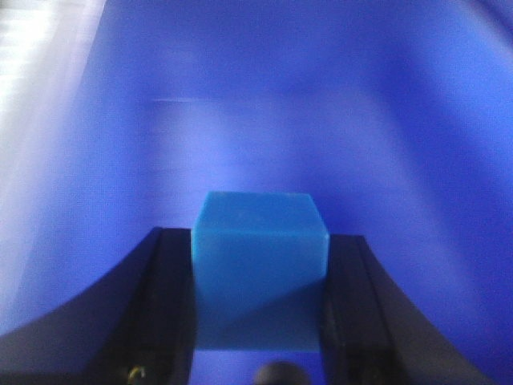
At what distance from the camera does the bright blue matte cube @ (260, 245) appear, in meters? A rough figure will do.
It's 0.10 m away.
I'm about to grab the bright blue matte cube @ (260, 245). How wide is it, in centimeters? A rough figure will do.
About 3 cm, judging by the image.
